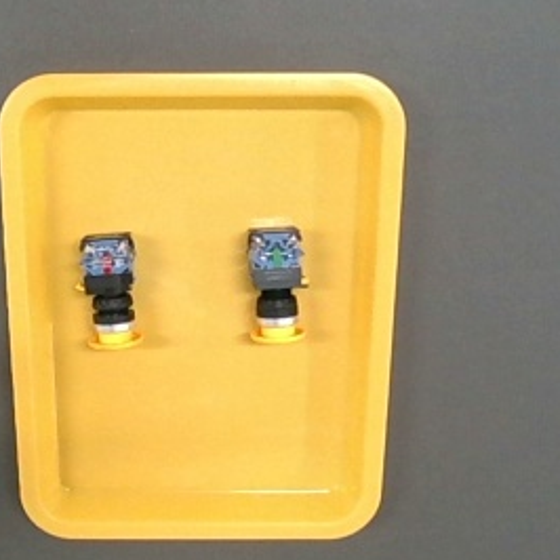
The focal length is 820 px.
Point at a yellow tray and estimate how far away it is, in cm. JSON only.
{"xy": [205, 125], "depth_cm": 55.2}
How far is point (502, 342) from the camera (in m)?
0.59
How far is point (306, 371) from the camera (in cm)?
59.7
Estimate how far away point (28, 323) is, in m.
0.57
